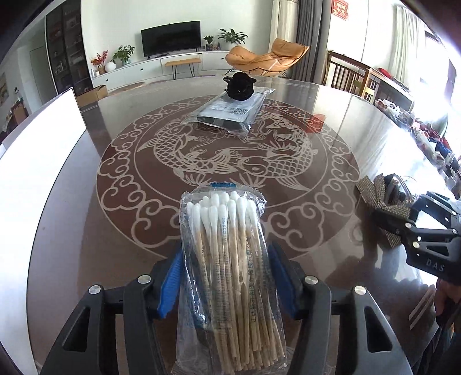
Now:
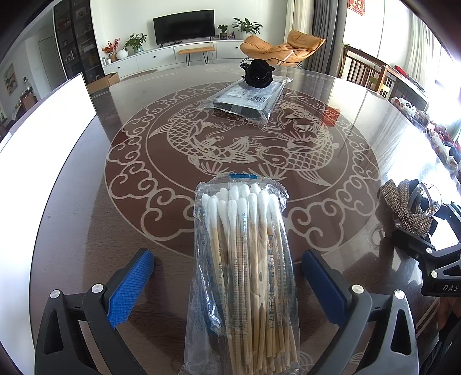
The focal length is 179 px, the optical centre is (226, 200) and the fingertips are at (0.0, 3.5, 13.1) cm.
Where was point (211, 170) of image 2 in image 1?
[195, 182]
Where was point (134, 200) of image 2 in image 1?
[124, 211]
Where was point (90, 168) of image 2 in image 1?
[81, 181]
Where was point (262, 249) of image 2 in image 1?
[241, 250]
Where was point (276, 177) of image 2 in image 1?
[255, 185]
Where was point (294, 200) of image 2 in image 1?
[274, 206]
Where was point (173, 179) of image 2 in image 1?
[160, 190]
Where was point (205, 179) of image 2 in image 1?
[189, 190]
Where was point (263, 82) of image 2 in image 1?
[245, 95]
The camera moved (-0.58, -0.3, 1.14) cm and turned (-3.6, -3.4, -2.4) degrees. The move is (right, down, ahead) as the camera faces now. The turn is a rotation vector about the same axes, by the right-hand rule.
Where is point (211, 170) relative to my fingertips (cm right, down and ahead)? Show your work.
Match in image 1: (195, 182)
Lens distortion: small
Corrected for the turn = (195, 182) rotated by (3.6, 3.4, 2.4) degrees = (207, 170)
Parallax in x = 207 - 211 = -4 px, too small to triangulate
Depth by eye: about 16.4 cm
Right of the camera = (x - centre x) * depth / focal length = (211 - 226) * 16.4 / 179 = -1.4 cm
Down from the camera = (y - centre y) * depth / focal length = (170 - 200) * 16.4 / 179 = -2.7 cm
From the fingertips = (right, down, depth) - fingertips = (-1.4, -2.7, 16.4) - (0.0, 3.5, 13.1) = (-1.4, -6.2, 3.3) cm
If I closed now, would that point be between the fingertips? no
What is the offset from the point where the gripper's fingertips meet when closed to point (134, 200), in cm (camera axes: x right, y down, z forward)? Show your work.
Match in image 1: (124, 211)
Lens distortion: too large to triangulate
Depth by eye: about 14.7 cm
Right of the camera: about -8.4 cm
Down from the camera: about -0.1 cm
From the fingertips = (right, down, depth) - fingertips = (-8.4, -0.1, 14.7) - (0.0, 3.5, 13.1) = (-8.4, -3.6, 1.6) cm
If I closed now, would that point be between the fingertips? no
